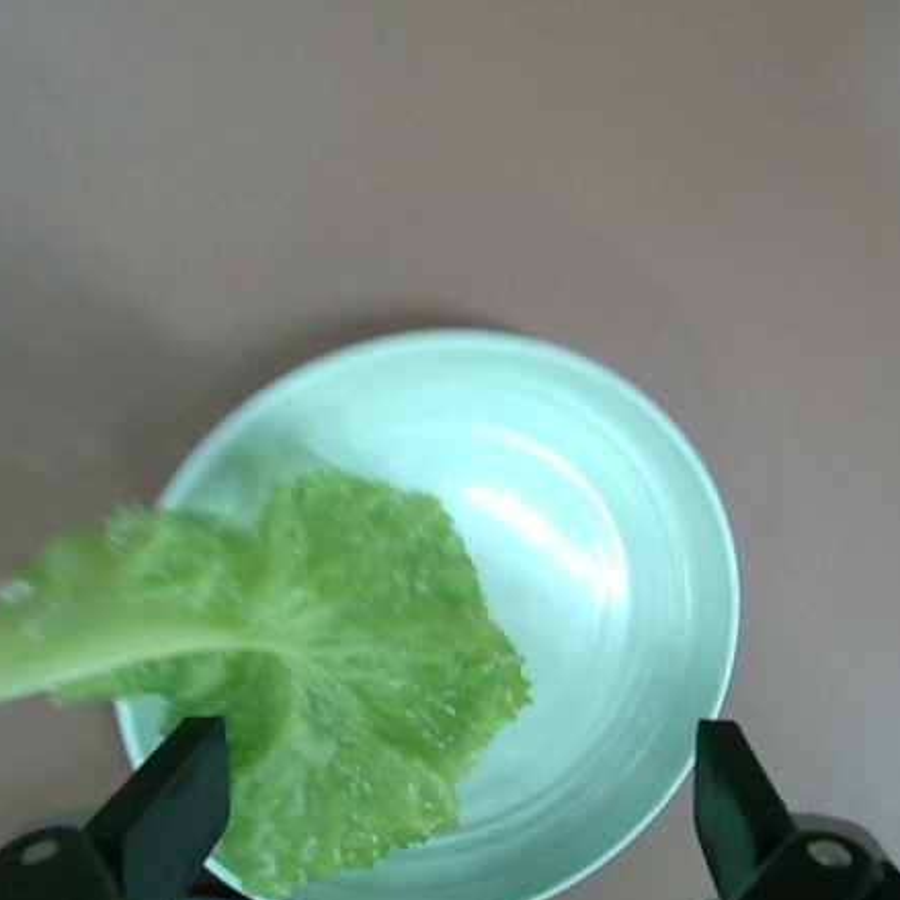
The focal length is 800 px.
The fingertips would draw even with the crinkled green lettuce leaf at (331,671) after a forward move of 7.7 centimetres.
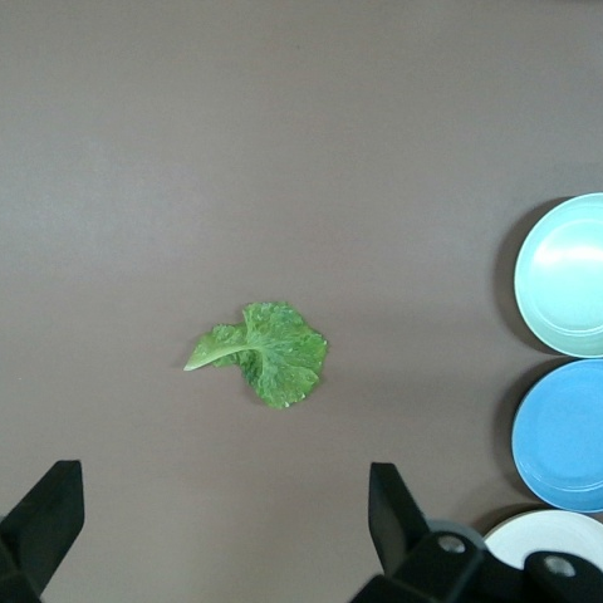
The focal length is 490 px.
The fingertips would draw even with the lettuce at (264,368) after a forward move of 42.8 centimetres.
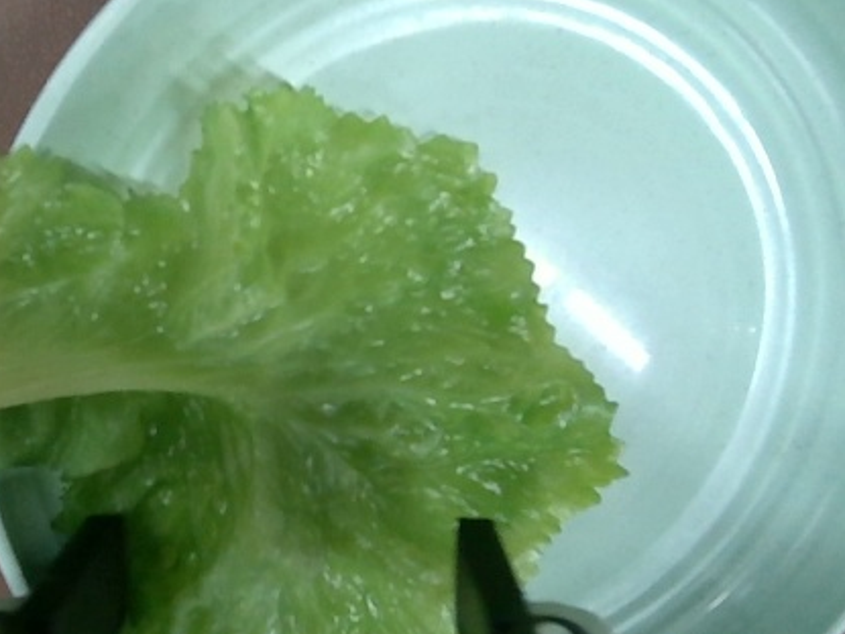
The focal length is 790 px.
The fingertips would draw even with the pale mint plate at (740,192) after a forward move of 0.7 centimetres.
